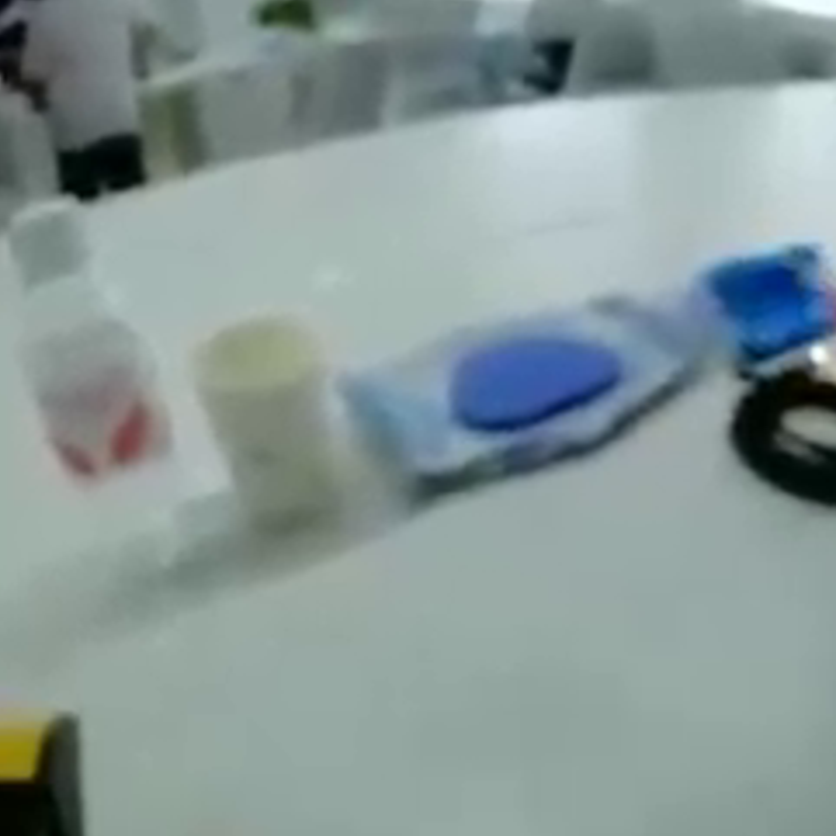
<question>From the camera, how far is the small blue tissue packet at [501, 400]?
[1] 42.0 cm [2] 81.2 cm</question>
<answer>1</answer>
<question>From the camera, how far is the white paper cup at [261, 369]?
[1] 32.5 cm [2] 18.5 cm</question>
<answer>1</answer>
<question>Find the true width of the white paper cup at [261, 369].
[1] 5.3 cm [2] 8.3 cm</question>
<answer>1</answer>
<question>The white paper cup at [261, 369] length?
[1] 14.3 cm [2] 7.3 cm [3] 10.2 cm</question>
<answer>3</answer>
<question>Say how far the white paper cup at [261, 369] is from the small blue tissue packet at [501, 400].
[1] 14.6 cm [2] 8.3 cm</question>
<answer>1</answer>
